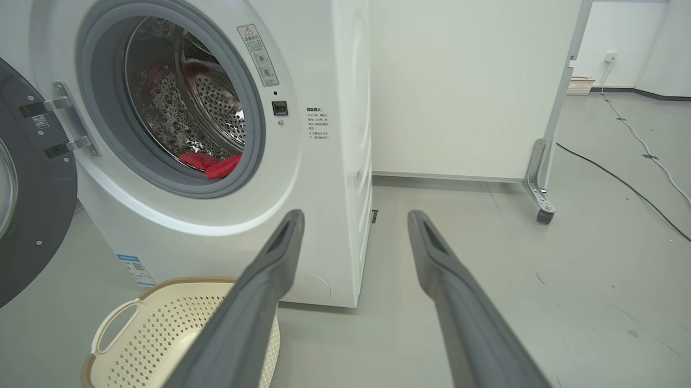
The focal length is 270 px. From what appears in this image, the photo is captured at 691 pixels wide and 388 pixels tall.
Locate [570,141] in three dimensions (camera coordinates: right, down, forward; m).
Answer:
(1.224, -0.271, 1.403)

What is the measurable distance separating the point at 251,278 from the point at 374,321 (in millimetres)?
565

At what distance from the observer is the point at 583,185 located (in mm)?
1011

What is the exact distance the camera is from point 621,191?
962 millimetres

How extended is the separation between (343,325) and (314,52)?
0.51m

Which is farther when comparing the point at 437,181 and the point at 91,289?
the point at 437,181

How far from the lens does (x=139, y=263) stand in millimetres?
599

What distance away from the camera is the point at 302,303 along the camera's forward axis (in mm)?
612

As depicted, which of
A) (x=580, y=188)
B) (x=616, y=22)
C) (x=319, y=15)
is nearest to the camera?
(x=319, y=15)

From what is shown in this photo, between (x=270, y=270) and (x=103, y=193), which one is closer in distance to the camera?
(x=270, y=270)

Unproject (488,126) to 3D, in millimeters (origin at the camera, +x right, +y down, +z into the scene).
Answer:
(471, -211, 860)

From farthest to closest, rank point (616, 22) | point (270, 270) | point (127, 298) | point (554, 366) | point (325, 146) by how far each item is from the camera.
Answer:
point (616, 22)
point (127, 298)
point (554, 366)
point (325, 146)
point (270, 270)

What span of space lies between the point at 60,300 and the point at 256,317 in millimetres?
968

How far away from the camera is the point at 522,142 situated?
867 mm

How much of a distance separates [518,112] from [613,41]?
2527 mm

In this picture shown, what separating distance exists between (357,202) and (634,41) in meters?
3.29

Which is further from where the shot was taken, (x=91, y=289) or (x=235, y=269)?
(x=91, y=289)

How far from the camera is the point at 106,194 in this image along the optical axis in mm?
498

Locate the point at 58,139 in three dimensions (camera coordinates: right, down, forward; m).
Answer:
(-0.467, -0.084, 0.414)

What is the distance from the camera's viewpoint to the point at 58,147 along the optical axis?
0.42 metres

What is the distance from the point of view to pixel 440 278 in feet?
0.25

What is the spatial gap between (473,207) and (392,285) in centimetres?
46.9

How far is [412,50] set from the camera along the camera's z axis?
78.4 cm
